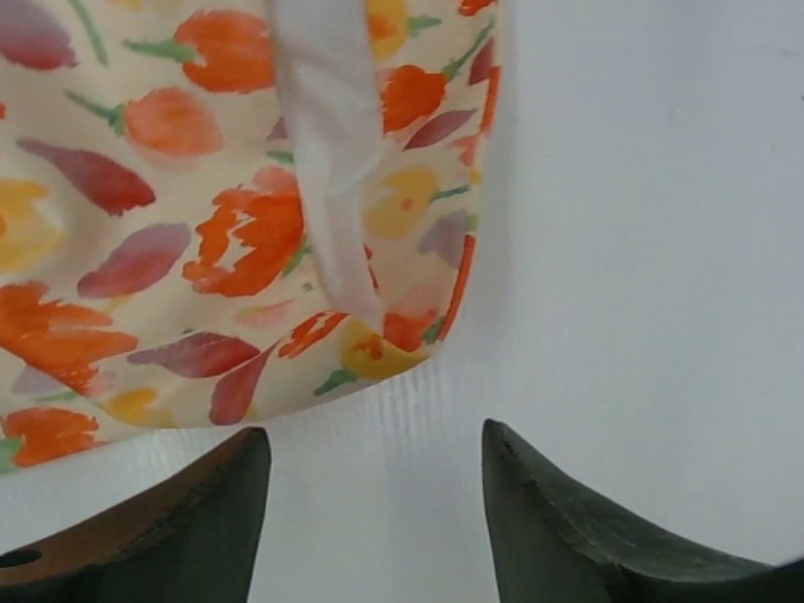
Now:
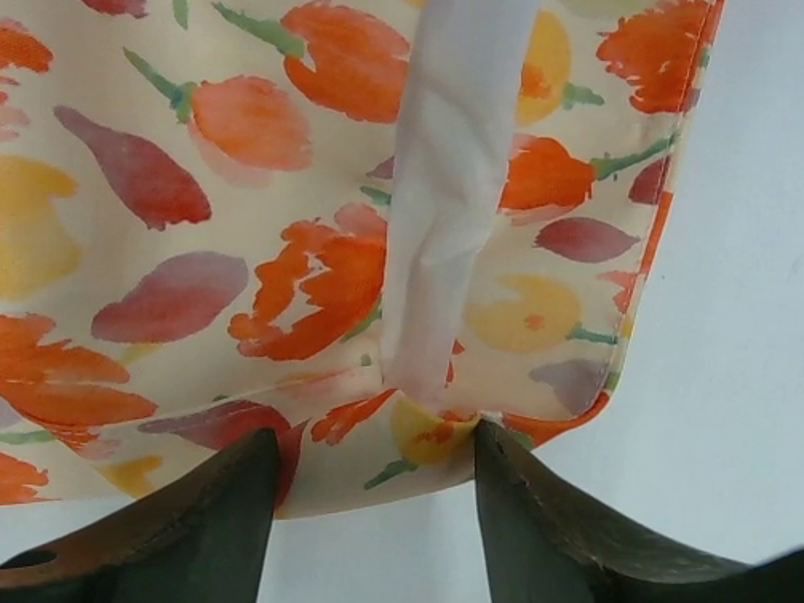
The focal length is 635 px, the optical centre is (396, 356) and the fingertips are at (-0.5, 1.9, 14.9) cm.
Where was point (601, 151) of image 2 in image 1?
[447, 58]
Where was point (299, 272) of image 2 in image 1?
[231, 224]
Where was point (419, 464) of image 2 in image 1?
[358, 374]
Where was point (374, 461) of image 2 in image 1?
[321, 371]
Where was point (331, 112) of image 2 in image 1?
[226, 95]
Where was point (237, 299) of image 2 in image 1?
[185, 252]
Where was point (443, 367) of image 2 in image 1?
[366, 274]
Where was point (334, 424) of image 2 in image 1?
[298, 345]
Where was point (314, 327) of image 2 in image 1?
[253, 264]
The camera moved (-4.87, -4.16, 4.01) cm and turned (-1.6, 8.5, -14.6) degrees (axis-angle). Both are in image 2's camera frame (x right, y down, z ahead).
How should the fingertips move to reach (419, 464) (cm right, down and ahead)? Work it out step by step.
Match in image 1: (358, 374)
Lens distortion: small
Corrected for the turn = (358, 374) rotated by (1.6, -8.5, 14.6) degrees = (262, 334)
Disparity in x = 262 - 419 = -157 px
Pixels from centre = 262 - 396 = -134 px
Depth = (focal length * move right - pixels from centre * move ahead) / disparity = (635 * (-4.87) - (-134) * 4.01) / (-157) = (-3092.45 - (-537.34)) / (-157) = -2555.11 / (-157) = 16.3 cm
Right of the camera = (x - centre x) * depth / focal length = (419 - 396) * 16.3 / 635 = 0.6 cm
Down from the camera = (y - centre y) * depth / focal length = (464 - 356) * 16.3 / 635 = 2.8 cm
From the fingertips = (right, down, depth) - fingertips = (0.6, 2.8, 16.3) - (-0.5, 1.9, 14.9) = (1.1, 0.9, 1.4) cm
If I closed now, would that point be between the fingertips? maybe
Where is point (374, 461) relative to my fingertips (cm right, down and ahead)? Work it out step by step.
Match in image 1: (321, 371)
Lens distortion: small
Corrected for the turn = (321, 371) rotated by (1.6, -8.5, 14.6) degrees = (225, 321)
Disparity in x = 225 - 374 = -149 px
Pixels from centre = 225 - 396 = -171 px
Depth = (focal length * move right - pixels from centre * move ahead) / disparity = (635 * (-4.87) - (-171) * 4.01) / (-149) = (-3092.45 - (-685.71)) / (-149) = -2406.74 / (-149) = 16.2 cm
Right of the camera = (x - centre x) * depth / focal length = (374 - 396) * 16.2 / 635 = -0.6 cm
Down from the camera = (y - centre y) * depth / focal length = (461 - 356) * 16.2 / 635 = 2.7 cm
From the fingertips = (right, down, depth) - fingertips = (-0.6, 2.7, 16.2) - (-0.5, 1.9, 14.9) = (-0.1, 0.8, 1.3) cm
If I closed now, would that point be between the fingertips? maybe
